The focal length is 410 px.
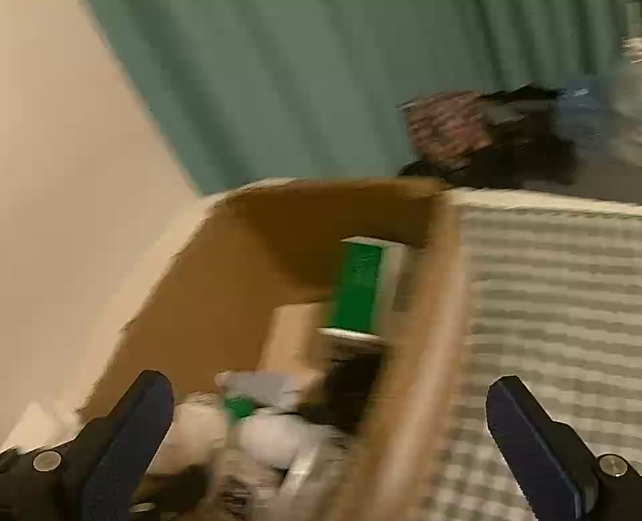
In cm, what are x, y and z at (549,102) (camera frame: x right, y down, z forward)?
(101.3, -70.8, 153.7)

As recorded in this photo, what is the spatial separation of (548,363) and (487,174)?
44.82 inches

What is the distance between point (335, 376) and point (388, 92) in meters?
1.138

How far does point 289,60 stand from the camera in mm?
856

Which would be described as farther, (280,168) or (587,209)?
(280,168)

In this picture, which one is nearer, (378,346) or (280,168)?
(378,346)

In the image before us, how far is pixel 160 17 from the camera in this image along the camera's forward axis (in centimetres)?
61.9

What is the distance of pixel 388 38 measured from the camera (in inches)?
46.52

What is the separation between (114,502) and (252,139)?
82.1 cm

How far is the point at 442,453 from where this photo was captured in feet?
0.863

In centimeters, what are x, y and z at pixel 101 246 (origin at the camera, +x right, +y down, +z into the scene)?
(-32.9, -2.2, 55.7)

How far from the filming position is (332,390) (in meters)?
0.275

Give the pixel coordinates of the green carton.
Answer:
(362, 284)

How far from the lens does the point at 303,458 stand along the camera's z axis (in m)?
0.236

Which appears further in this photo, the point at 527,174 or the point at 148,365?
the point at 527,174

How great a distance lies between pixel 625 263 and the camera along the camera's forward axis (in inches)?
11.14

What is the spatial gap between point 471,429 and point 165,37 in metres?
0.767

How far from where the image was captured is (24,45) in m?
0.406
